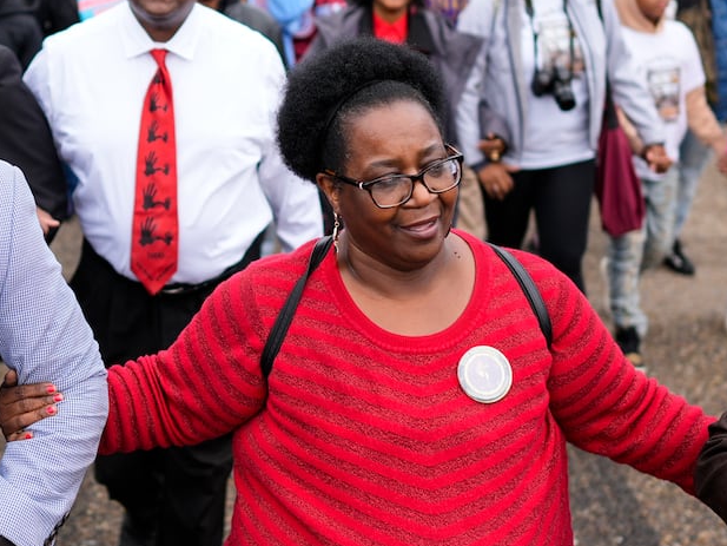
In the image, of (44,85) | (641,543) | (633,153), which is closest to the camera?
(44,85)

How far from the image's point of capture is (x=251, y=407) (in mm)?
2304

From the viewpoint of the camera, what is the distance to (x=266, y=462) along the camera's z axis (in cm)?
226

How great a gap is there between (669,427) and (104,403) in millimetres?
1048

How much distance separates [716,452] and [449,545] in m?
0.50

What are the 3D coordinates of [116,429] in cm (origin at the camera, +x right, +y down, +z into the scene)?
(-49, 31, 232)

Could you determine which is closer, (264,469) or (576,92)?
(264,469)

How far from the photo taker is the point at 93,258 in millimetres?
3622

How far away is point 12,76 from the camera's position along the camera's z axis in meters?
3.49

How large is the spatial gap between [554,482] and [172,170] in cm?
161

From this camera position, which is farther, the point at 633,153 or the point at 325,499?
the point at 633,153

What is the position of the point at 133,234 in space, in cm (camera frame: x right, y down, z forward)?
(-67, -11, 340)

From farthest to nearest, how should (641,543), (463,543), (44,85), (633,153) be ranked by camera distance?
(633,153) > (641,543) > (44,85) > (463,543)

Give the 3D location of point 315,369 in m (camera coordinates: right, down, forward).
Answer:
(-0.09, 0.17, 2.16)

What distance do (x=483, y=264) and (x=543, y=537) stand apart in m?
0.50

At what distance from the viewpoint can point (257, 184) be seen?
11.8 feet

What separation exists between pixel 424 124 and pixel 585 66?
3042mm

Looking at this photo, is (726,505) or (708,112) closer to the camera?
(726,505)

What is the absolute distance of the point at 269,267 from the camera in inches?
90.9

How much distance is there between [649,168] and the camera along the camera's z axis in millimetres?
5689

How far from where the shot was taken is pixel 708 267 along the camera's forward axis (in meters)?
7.33

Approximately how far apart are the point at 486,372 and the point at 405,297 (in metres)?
0.20

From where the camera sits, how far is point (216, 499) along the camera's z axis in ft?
11.7
